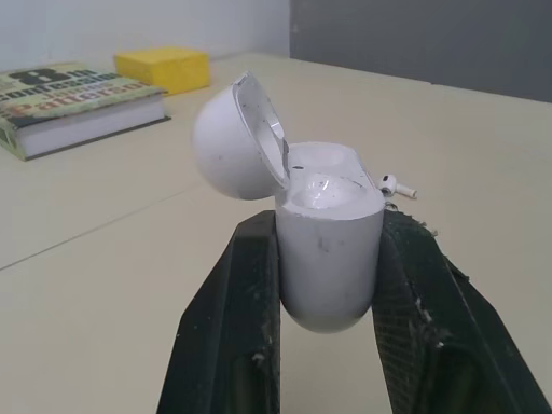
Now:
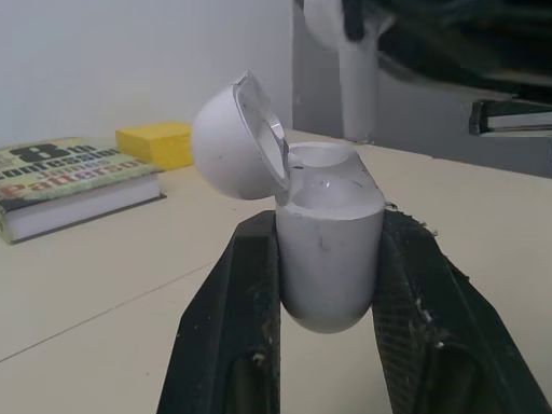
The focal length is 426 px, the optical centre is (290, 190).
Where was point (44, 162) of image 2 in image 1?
[46, 85]
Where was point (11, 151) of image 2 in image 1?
[10, 75]
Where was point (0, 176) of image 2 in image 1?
[4, 97]
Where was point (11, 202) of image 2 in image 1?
[21, 119]
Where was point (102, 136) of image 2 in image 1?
[100, 62]
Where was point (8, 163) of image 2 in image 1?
[9, 86]
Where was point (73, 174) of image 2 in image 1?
[78, 95]
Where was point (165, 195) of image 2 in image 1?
[170, 117]
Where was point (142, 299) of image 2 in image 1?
[160, 204]
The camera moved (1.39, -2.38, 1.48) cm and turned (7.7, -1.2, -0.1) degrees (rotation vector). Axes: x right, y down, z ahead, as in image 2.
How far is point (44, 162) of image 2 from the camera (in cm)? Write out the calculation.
Same point in image 1: (46, 85)
Lens distortion: small
Corrected for the turn = (46, 85) rotated by (-7.7, 1.2, 0.1) degrees = (63, 145)
Shift in x = 63 - 44 = 19 px
Pixels from centre = 63 - 290 = -227 px
Depth = (focal length * move right - pixels from centre * move ahead) / shift = (426 * 1.39 - (-227) * 1.48) / 19 = (592.14 - (-335.96)) / 19 = 928.1 / 19 = 48.8 cm
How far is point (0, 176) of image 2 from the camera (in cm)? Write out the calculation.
Same point in image 1: (4, 97)
Lens distortion: small
Corrected for the turn = (4, 97) rotated by (-7.7, 1.2, 0.1) degrees = (22, 156)
Shift in x = 22 - 0 = 22 px
Pixels from centre = 22 - 290 = -268 px
Depth = (focal length * move right - pixels from centre * move ahead) / shift = (426 * 1.39 - (-268) * 1.48) / 22 = (592.14 - (-396.64)) / 22 = 988.78 / 22 = 44.9 cm
